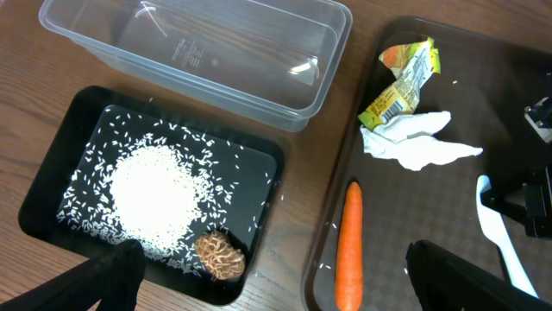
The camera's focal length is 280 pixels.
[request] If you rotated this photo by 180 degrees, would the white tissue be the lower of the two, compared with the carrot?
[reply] yes
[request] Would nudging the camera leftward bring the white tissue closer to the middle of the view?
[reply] no
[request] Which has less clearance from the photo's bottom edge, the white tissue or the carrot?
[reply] the carrot
